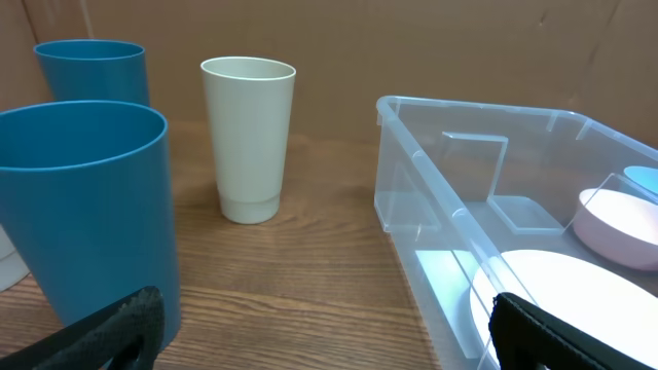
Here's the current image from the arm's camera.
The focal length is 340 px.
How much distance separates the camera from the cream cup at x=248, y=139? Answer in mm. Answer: 315 mm
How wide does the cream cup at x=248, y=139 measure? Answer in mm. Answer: 74 mm
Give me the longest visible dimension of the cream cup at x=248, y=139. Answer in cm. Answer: 18.1 cm
